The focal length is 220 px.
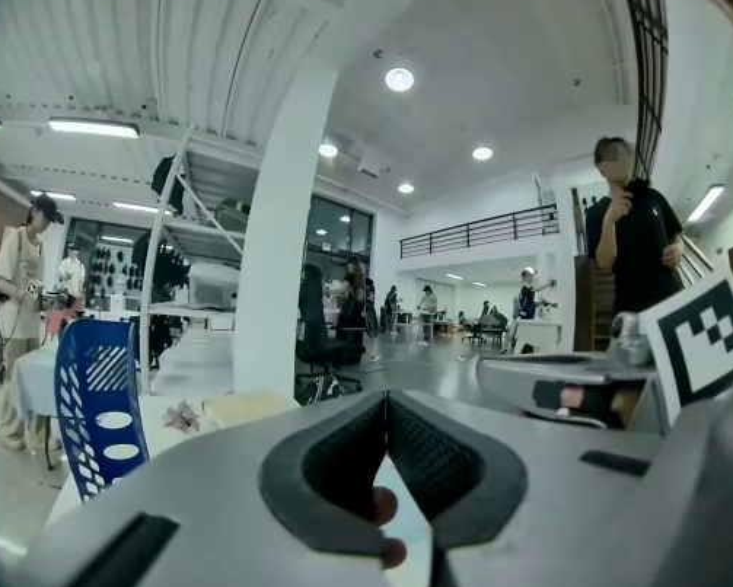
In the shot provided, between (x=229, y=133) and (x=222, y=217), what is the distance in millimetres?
1795

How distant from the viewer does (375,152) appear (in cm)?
580.1

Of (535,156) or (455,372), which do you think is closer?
(455,372)

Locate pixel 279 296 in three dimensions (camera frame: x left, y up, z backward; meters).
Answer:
(0.390, -0.015, -0.953)

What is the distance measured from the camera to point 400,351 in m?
4.030

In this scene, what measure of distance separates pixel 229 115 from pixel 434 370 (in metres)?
4.019

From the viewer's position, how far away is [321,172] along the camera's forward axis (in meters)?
6.395

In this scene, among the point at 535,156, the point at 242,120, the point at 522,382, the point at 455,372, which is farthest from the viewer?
the point at 535,156

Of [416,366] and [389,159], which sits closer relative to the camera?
[416,366]

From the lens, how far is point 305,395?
1.076 meters

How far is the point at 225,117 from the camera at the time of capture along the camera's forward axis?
5.575 ft

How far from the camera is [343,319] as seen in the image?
250.4 cm

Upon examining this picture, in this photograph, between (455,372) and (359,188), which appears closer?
(455,372)

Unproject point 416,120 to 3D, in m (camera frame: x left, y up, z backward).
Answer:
(-1.209, 4.426, -4.586)

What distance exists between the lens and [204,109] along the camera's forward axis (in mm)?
1547

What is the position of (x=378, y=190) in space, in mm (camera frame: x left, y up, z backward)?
(-405, 3868, -7689)

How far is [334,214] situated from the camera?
289.02 inches

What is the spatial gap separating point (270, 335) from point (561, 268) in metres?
2.146

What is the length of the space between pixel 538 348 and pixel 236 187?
2834 millimetres

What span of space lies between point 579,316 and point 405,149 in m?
6.314

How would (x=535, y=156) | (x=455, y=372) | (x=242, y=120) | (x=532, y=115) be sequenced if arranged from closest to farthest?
1. (x=242, y=120)
2. (x=455, y=372)
3. (x=532, y=115)
4. (x=535, y=156)

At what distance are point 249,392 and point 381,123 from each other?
641.7 centimetres

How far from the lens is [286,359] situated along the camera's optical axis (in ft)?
3.168
